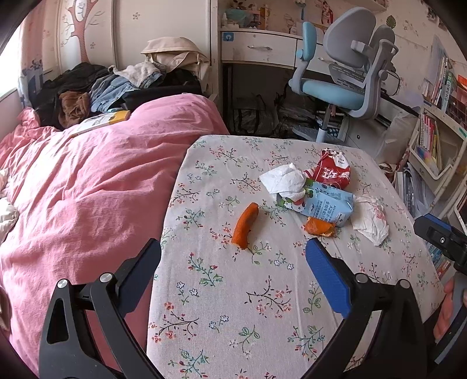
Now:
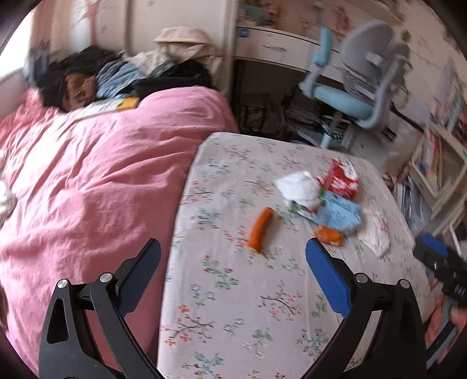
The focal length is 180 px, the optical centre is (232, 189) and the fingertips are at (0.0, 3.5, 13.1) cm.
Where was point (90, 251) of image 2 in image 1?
[82, 253]
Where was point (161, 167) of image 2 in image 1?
[149, 172]
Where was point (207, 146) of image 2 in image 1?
[194, 149]
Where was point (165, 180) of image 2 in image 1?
[152, 185]
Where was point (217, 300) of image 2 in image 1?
[201, 297]
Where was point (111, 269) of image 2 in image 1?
[110, 269]
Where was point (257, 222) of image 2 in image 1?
[242, 218]
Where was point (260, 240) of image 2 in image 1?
[245, 236]
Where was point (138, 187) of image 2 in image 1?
[127, 192]
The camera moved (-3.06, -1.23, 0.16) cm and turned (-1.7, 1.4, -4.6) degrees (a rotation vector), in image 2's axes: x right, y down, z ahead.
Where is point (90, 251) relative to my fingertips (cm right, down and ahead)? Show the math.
Same point in image 1: (82, 253)
Lens distortion: too large to triangulate
Depth ≈ 15.5 cm
Right of the camera ≈ -17.0 cm
Down from the camera ≈ 7.4 cm
Offset = (right, down, depth) - fingertips = (-17.0, 7.4, 15.5) - (0.0, 3.5, 13.1) = (-17.0, 3.9, 2.4) cm
Between the fingers? no
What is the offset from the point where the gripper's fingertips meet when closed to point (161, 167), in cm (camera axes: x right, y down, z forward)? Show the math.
Same point in image 1: (149, 172)
Lens distortion: too large to triangulate
Depth ≈ 28.9 cm
Right of the camera ≈ -12.0 cm
Down from the camera ≈ -3.9 cm
Offset = (right, down, depth) - fingertips = (-12.0, -3.9, 28.9) - (0.0, 3.5, 13.1) = (-12.0, -7.4, 15.8) cm
Between the fingers? no
